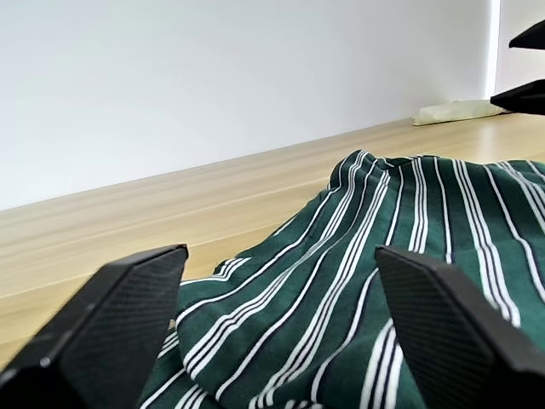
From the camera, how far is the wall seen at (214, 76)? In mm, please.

578 mm

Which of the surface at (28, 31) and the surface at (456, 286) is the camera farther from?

the surface at (28, 31)

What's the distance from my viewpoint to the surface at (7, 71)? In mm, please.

478 mm

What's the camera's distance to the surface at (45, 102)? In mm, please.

517 mm

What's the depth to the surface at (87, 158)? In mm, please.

580 mm

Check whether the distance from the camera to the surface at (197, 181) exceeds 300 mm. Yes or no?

yes

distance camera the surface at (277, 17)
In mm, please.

565 mm

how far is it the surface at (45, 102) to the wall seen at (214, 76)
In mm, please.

344 mm

